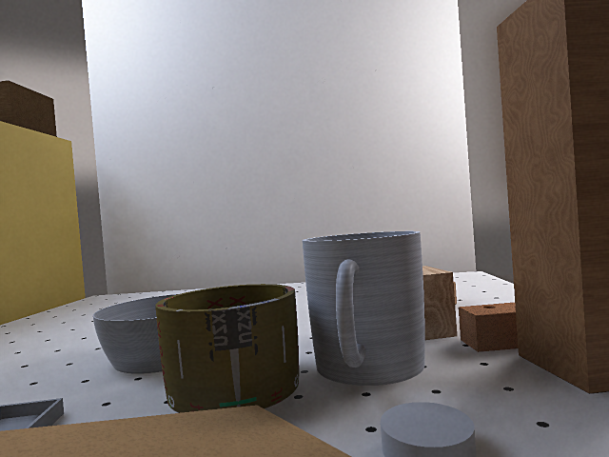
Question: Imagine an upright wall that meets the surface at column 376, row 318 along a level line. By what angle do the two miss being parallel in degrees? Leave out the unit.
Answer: 2

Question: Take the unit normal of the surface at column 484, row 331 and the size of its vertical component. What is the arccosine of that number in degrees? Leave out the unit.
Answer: 90

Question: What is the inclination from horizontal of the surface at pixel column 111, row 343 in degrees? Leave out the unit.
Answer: 77

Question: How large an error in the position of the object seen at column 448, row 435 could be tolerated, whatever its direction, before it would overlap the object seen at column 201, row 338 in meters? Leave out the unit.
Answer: 0.07

